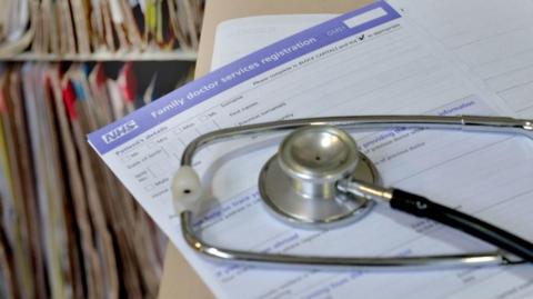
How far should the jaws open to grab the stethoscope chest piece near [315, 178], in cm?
4.4
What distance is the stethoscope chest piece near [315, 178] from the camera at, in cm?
37.5
